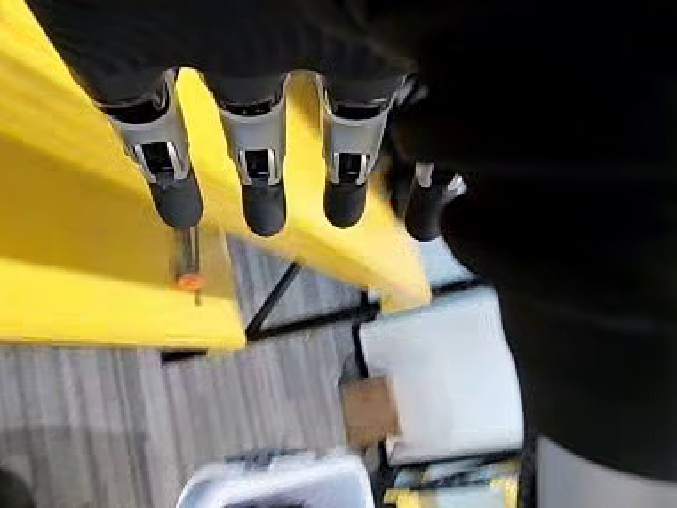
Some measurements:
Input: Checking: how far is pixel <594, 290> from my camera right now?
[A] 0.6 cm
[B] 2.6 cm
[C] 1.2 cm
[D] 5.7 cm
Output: [D] 5.7 cm
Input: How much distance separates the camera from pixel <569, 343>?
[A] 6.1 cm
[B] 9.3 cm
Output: [A] 6.1 cm
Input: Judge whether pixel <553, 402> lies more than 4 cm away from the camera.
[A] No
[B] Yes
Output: [B] Yes
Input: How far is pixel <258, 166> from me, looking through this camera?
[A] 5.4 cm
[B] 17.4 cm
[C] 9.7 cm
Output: [B] 17.4 cm
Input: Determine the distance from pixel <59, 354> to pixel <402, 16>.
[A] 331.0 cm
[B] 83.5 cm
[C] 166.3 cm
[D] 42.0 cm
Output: [B] 83.5 cm
